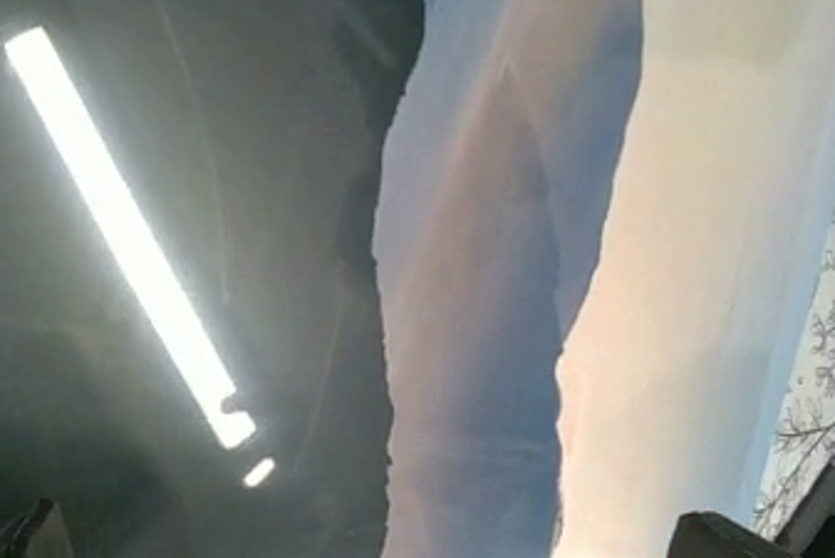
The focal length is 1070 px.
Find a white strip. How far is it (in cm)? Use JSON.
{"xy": [30, 50], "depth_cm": 14.8}
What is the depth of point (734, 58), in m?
0.280
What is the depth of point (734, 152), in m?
0.283
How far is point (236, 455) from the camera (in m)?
0.178
